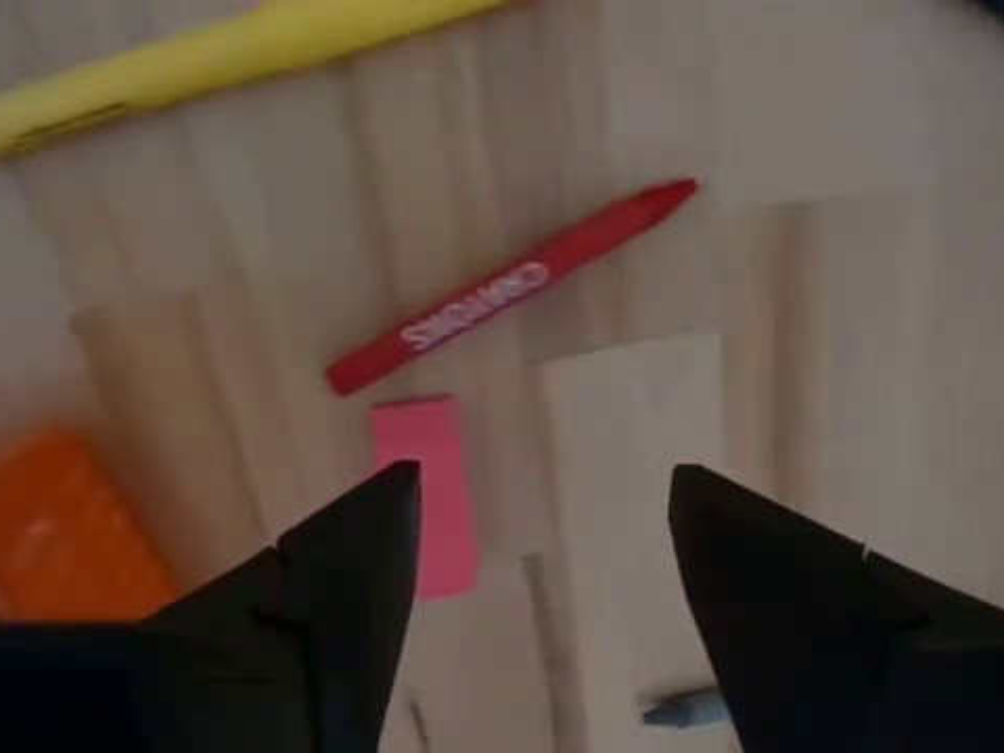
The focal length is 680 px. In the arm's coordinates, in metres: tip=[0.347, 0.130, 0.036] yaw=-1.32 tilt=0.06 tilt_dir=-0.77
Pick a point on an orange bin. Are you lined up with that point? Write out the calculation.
Orange bin: at (13, 523)
Going straight down, the gripper lands at: (531, 398)
Error right in the image ≈ -0.099 m
Error up in the image ≈ -0.011 m
Image right, in the arm's axes = (cos(yaw), sin(yaw)) = (cos(-1.32), sin(-1.32)) = (0.248, -0.969)
Image up, in the arm's axes = (-sin(yaw), cos(yaw)) = (0.969, 0.248)
Move = error right * image right + error up * image up = -0.099 * (0.248, -0.969) + (-0.011) * (0.969, 0.248) = (-0.035, 0.093) m
New position = tip + move = (0.347, 0.130) + (-0.035, 0.093) = (0.312, 0.223) m
Distance to move = sqrt((-0.035)^2 + 0.093^2) = 0.099 m
Lined up (within 0.02 m)? 0.099 >= 0.02, so no
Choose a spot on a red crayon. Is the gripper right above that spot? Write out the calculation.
Red crayon: at (505, 293)
Going straight down, the gripper lands at: (531, 398)
Error right in the image ≈ -0.006 m
Error up in the image ≈ 0.025 m
Image right, in the arm's axes = (cos(yaw), sin(yaw)) = (cos(-1.32), sin(-1.32)) = (0.248, -0.969)
Image up, in the arm's axes = (-sin(yaw), cos(yaw)) = (0.969, 0.248)
Move = error right * image right + error up * image up = -0.006 * (0.248, -0.969) + 0.025 * (0.969, 0.248) = (0.023, 0.012) m
New position = tip + move = (0.347, 0.130) + (0.023, 0.012) = (0.370, 0.142) m
Distance to move = sqrt(0.023^2 + 0.012^2) = 0.026 m
Lined up (within 0.02 m)? 0.026 >= 0.02, so no
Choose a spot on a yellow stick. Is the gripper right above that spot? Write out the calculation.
Yellow stick: at (160, 74)
Going straight down, the gripper lands at: (531, 398)
Error right in the image ≈ -0.067 m
Error up in the image ≈ 0.068 m
Image right, in the arm's axes = (cos(yaw), sin(yaw)) = (cos(-1.32), sin(-1.32)) = (0.248, -0.969)
Image up, in the arm's axes = (-sin(yaw), cos(yaw)) = (0.969, 0.248)
Move = error right * image right + error up * image up = -0.067 * (0.248, -0.969) + 0.068 * (0.969, 0.248) = (0.049, 0.082) m
New position = tip + move = (0.347, 0.130) + (0.049, 0.082) = (0.396, 0.212) m
Distance to move = sqrt(0.049^2 + 0.082^2) = 0.096 m
Lined up (within 0.02 m)? 0.096 >= 0.02, so no
